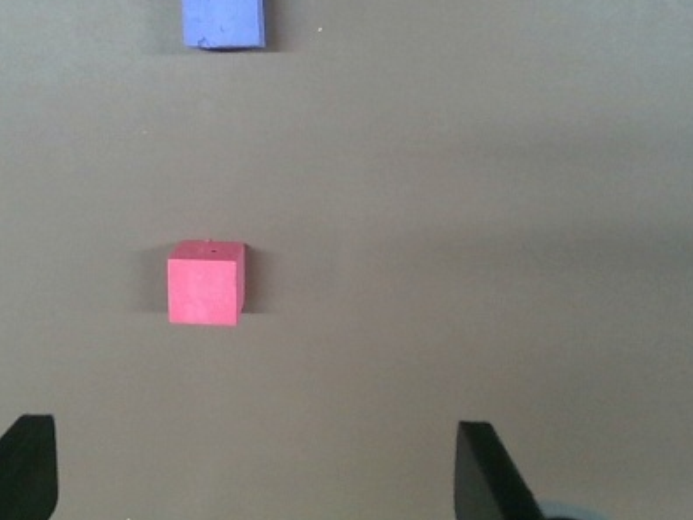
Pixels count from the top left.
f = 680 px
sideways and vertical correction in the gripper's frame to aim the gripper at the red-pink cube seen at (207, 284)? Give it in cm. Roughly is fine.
The gripper should go 7 centimetres left and 4 centimetres down.
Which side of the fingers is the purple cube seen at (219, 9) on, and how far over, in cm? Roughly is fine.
Approximately 5 centimetres left.
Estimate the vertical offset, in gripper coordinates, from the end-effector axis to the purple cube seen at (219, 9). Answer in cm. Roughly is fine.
The TCP, moving up or down in the tool frame to center on the purple cube seen at (219, 9), needs to go 18 centimetres up.
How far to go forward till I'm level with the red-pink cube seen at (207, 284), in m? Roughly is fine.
0.42 metres.
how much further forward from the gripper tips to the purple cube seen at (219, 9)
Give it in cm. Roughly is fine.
Around 40 centimetres forward.
